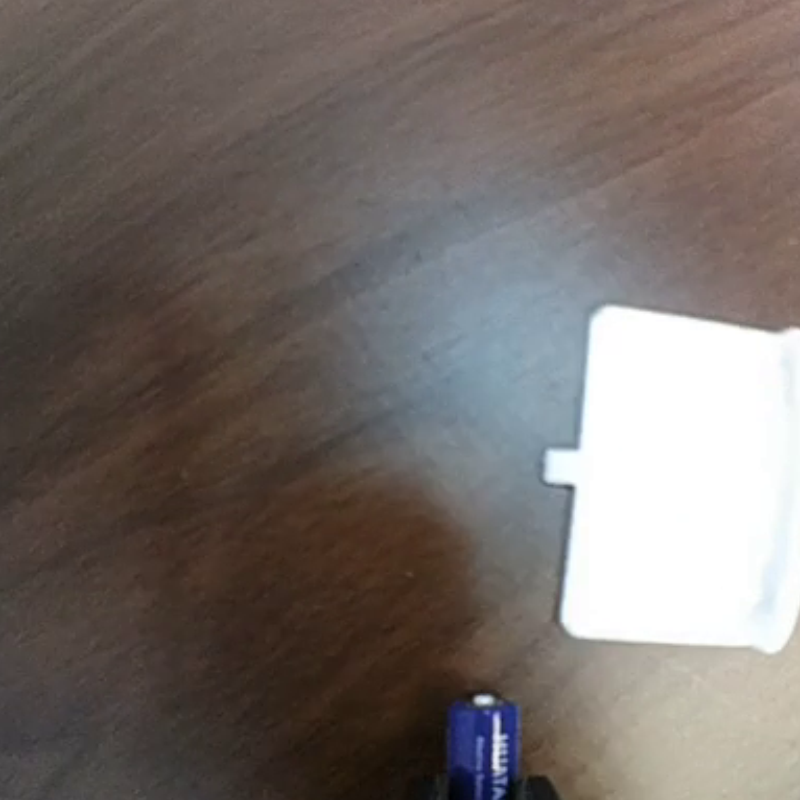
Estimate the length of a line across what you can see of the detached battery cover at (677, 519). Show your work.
Real size ≈ 4.9 cm
Opposite edges: (666, 643), (695, 320)
Size in the image = √((695 − 666)² + (643 − 320)²) = 324 px
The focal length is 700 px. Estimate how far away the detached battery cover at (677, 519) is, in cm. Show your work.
Distance = focal length × real size ÷ size in the image = 700 × 4.9 ÷ 324 = 10.6 cm
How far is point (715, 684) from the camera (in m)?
0.102
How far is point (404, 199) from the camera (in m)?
0.104
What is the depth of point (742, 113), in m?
0.109
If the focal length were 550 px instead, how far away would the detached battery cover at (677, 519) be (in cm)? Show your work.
Distance = focal length × real size ÷ size in the image = 550 × 4.9 ÷ 324 = 8.3 cm
